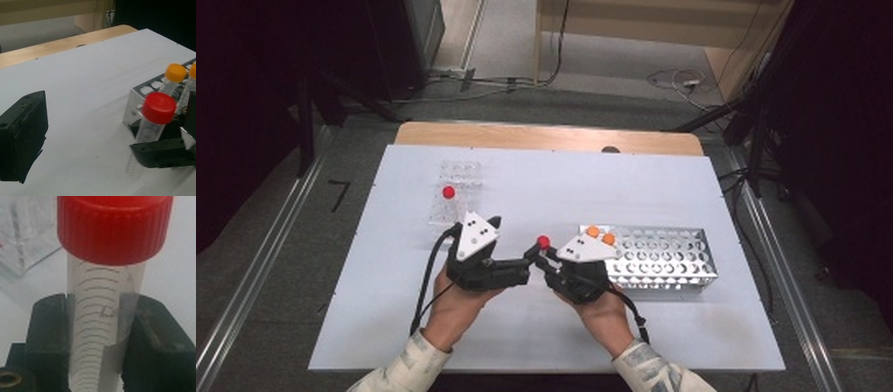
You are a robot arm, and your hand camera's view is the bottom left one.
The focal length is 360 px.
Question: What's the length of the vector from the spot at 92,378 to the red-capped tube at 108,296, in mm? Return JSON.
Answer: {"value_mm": 29}

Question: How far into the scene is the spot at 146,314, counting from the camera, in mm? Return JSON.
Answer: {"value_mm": 93}

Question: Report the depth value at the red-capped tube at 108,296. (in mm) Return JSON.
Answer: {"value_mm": 78}

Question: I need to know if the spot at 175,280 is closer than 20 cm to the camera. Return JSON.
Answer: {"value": false}

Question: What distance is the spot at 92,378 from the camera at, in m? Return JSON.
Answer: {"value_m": 0.10}

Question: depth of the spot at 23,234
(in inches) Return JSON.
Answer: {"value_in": 10}

